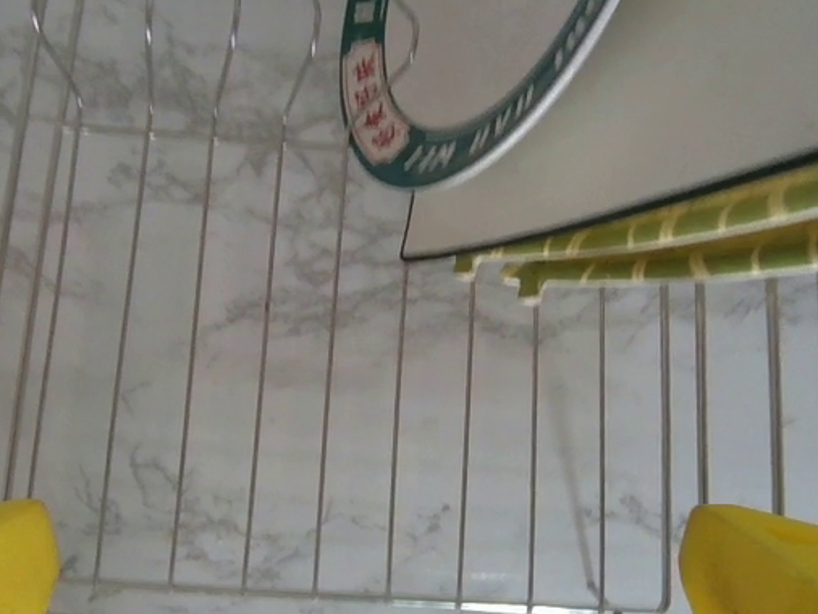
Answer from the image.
Operator: The rack near (254, 383) is where the round plate near (495, 10) has to end up. Which way does it move, left or right?
Robot: left
Operator: In this photo, which way must the rack near (254, 383) travel vertically to reach the round plate near (495, 10): up or down?
Robot: up
Operator: fingertips short of the rack near (254, 383) after moving the gripper 40 cm forward?
Robot: no
Operator: Would the gripper's fingertips be past the round plate near (495, 10) after a 7.7 cm push forward?
Robot: no
